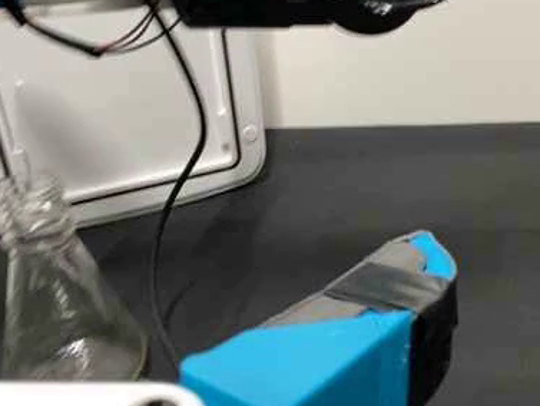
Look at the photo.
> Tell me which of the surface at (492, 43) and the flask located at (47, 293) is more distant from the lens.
The surface at (492, 43) is the more distant one.
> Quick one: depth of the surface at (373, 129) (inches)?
31.3 in or so.
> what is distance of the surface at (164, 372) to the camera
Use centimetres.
Approximately 41.2 cm.
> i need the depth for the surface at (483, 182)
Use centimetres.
Its depth is about 61.2 cm.
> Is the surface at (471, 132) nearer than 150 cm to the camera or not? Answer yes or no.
Yes.
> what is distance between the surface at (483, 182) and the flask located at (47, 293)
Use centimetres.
41.4 cm or so.
